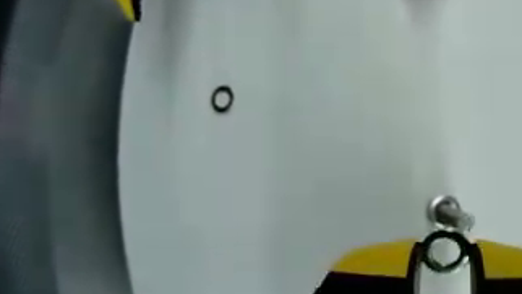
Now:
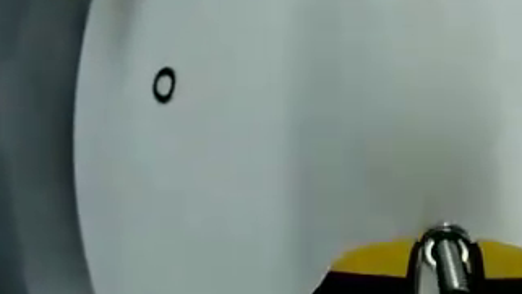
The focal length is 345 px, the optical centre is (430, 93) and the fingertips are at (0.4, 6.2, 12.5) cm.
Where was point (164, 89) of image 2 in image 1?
[222, 103]
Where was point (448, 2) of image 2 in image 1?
[445, 52]
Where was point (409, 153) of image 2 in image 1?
[415, 164]
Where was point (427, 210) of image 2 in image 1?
[426, 214]
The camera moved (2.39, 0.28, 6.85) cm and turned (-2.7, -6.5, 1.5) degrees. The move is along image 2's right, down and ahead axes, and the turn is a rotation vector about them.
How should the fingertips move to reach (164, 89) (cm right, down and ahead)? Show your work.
Same point in image 1: (222, 103)
Lens distortion: too large to triangulate
Depth: about 14.2 cm
Right of the camera: about -14.0 cm
Down from the camera: about -0.2 cm
From the fingertips = (right, down, depth) - fingertips = (-14.0, -0.2, 14.2) - (0.4, 6.2, 12.5) = (-14.4, -6.4, 1.7) cm
If I closed now, would that point be between the fingertips? no
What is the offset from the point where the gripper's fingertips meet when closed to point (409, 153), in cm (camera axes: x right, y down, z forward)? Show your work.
Same point in image 1: (415, 164)
Lens distortion: small
With the camera's turn undone = (415, 164) rotated by (2.7, 6.5, -1.5) degrees = (456, 147)
Parallax in x = 456 - 409 = 47 px
Pixels from centre = 456 - 430 = 26 px
Depth = (focal length * move right - pixels from centre * move ahead) / parallax = (345 * 2.39 - 26 * 6.85) / 47 = (824.55 - 178.1) / 47 = 646.45 / 47 = 13.8 cm
Right of the camera = (x - centre x) * depth / focal length = (409 - 430) * 13.8 / 345 = -0.8 cm
Down from the camera = (y - centre y) * depth / focal length = (153 - 93) * 13.8 / 345 = 2.4 cm
From the fingertips = (right, down, depth) - fingertips = (-0.8, 2.4, 13.8) - (0.4, 6.2, 12.5) = (-1.2, -3.8, 1.3) cm
If I closed now, would that point be between the fingertips? no
